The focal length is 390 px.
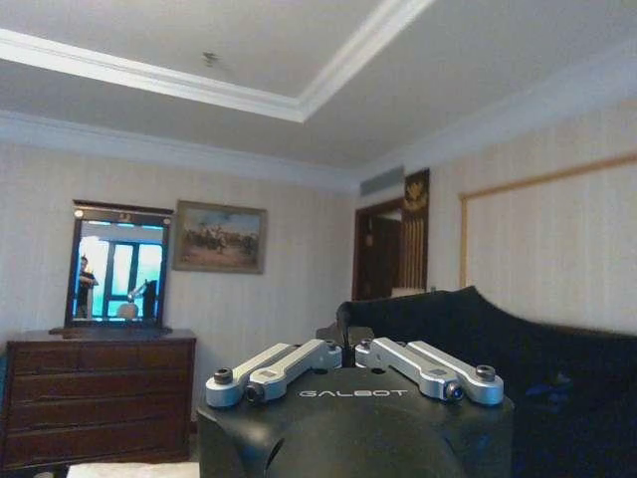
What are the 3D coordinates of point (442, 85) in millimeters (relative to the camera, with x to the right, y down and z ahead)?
(686, -899, 2193)

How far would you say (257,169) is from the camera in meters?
3.629

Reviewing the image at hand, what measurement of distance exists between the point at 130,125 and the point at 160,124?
0.242 metres

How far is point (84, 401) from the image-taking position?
2570 millimetres

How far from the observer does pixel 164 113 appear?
2.729 metres

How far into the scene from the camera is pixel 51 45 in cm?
209.0

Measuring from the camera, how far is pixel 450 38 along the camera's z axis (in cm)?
177.0

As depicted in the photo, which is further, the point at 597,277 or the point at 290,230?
the point at 290,230

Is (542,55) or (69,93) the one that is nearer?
(542,55)

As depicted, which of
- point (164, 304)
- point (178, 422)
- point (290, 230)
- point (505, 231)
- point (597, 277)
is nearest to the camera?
point (597, 277)

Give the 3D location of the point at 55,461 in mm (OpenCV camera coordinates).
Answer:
(-1697, 1385, 2493)

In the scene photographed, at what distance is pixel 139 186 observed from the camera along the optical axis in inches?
126.46

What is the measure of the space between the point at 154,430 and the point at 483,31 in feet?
10.129

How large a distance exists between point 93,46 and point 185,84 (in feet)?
1.680

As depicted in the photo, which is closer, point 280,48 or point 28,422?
point 280,48

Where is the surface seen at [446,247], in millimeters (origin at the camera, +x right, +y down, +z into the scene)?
(881, 17, 2740)

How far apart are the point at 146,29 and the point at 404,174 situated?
6.912 ft

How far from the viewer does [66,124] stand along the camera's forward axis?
2.971 metres

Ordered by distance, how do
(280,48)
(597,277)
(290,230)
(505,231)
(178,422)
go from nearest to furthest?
(597,277) → (280,48) → (505,231) → (178,422) → (290,230)

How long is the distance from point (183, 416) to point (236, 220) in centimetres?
163.6

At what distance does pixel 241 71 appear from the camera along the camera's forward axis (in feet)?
7.616

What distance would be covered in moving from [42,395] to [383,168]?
120.83 inches

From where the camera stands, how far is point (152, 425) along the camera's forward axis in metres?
2.720
